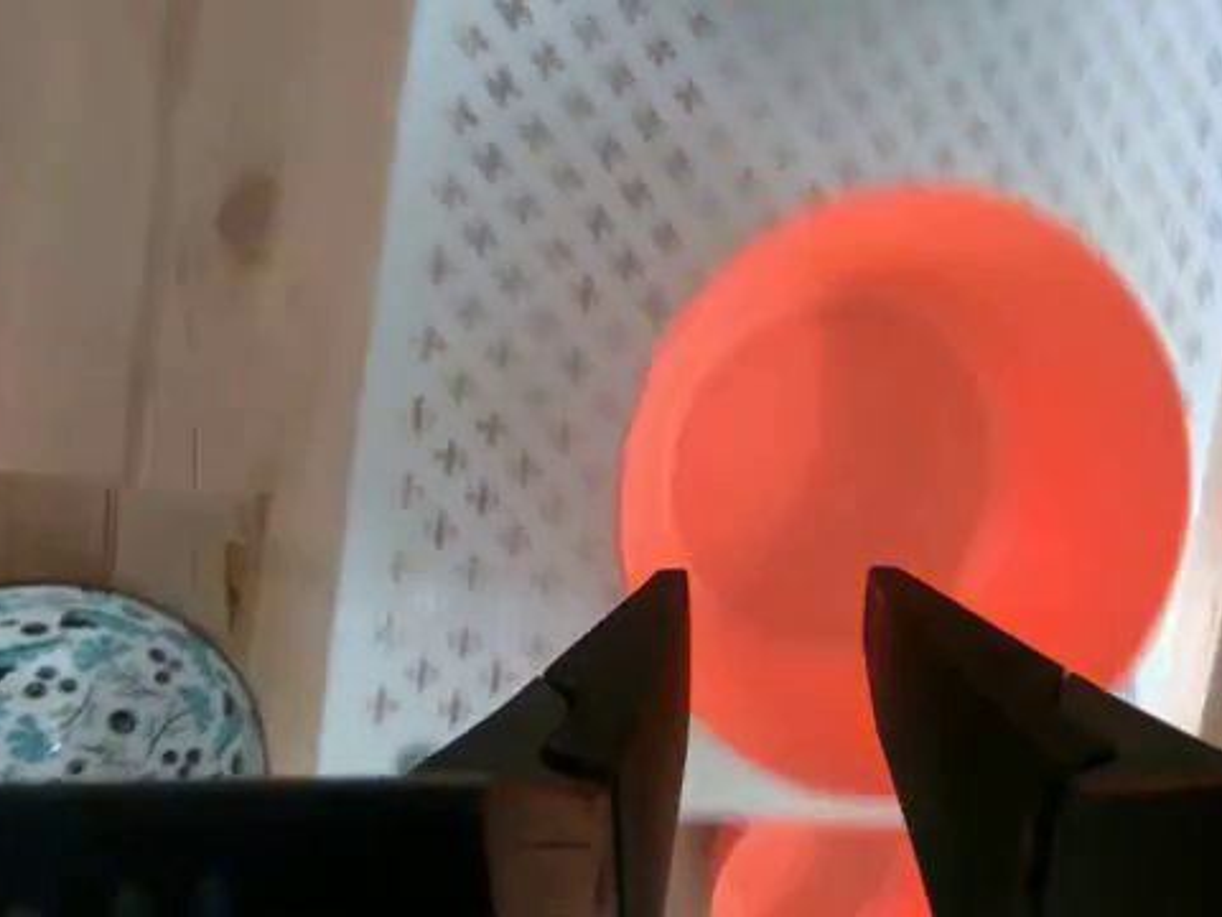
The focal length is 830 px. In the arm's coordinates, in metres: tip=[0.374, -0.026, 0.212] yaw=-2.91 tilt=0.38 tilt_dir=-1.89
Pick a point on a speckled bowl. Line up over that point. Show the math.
Speckled bowl: at (49, 683)
Spot straight below the gripper: (681, 527)
Gap right in the picture ≈ -0.195 m
Gap up in the picture ≈ -0.065 m
Picture right, in the arm's axes = (cos(yaw), sin(yaw)) = (cos(-2.91), sin(-2.91)) = (-0.973, -0.230)
Picture up, in the arm's axes = (-sin(yaw), cos(yaw)) = (0.230, -0.973)
Move = gap right × picture right + gap up × picture up = -0.195 × (-0.973, -0.230) + (-0.065) × (0.230, -0.973) = (0.175, 0.108) m
Goal = tip + move = (0.374, -0.026) + (0.175, 0.108) = (0.549, 0.082) m
Length of the move = √(0.175² + 0.108²) = 0.206 m
Lined up to begin with (within 0.02 m)? 0.206 ≥ 0.02, so no
